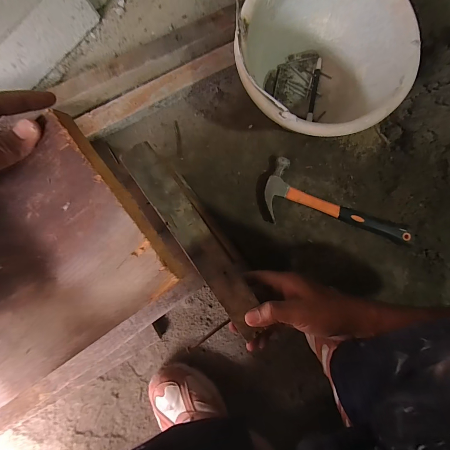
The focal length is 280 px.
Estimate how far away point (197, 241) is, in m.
0.32
